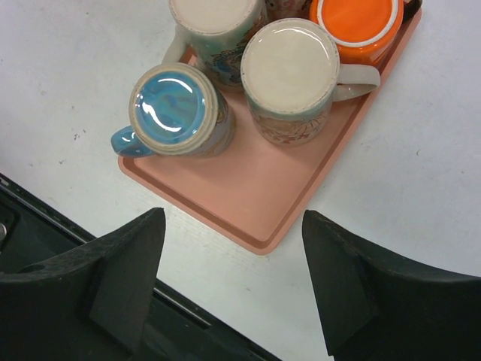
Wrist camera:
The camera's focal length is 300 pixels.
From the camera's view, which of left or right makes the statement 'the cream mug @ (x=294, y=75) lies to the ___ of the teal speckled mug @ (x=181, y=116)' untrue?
left
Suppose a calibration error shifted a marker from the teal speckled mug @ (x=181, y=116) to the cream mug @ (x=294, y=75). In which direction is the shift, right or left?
right
